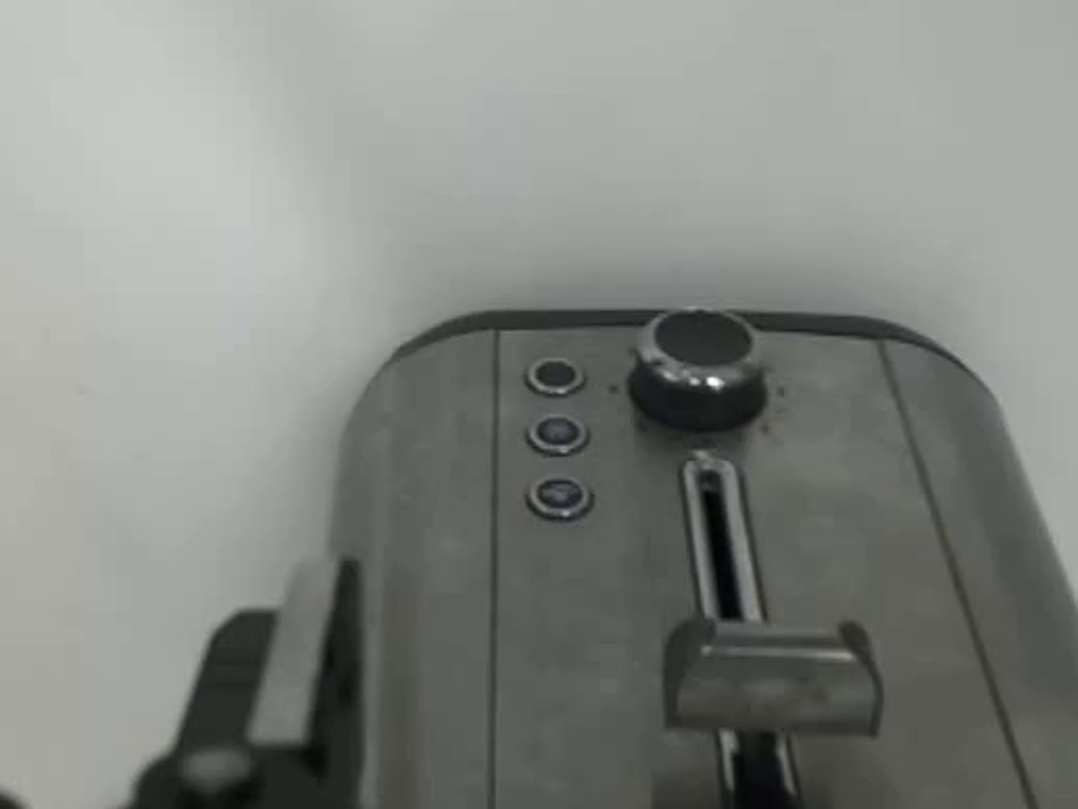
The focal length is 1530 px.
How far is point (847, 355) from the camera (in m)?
0.30
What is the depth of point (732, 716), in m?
0.22
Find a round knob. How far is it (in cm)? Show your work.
Pixel: (701, 395)
Endpoints: (634, 370), (762, 370)
Size in pixels = 762 - 634 = 128 px
Physical size ≈ 2.3 cm
Depth = focal length * physical size / size in pixels = 1530 * 2.3 / 128 = 27.5 cm
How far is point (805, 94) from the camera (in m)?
0.31
